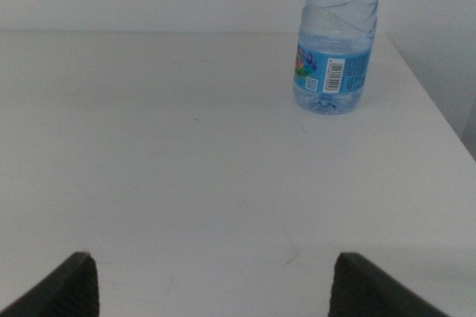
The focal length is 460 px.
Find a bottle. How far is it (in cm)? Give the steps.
Position in the image: (339, 15)
Opposite edges: (299, 39), (370, 46)
Size in the image = √((370 − 299)² + (46 − 39)²) = 71 px
Physical size ≈ 6.1 cm
Distance = focal length × physical size / size in the image = 460 × 6.1 / 71 = 39.5 cm
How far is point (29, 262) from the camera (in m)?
0.300
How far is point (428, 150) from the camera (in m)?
0.391
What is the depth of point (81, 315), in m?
0.103
